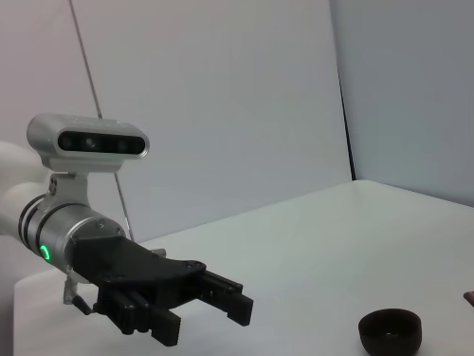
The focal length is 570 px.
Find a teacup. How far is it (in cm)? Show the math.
Position in the image: (391, 335)
Endpoints: (360, 337), (421, 337)
Apparent size = 421 - 360 = 61 px
Real size ≈ 4.8 cm
Depth = focal length × real size / apparent size = 570 × 4.8 / 61 = 44.9 cm
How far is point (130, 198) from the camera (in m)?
0.875
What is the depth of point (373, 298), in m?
0.581
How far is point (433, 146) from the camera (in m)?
0.838
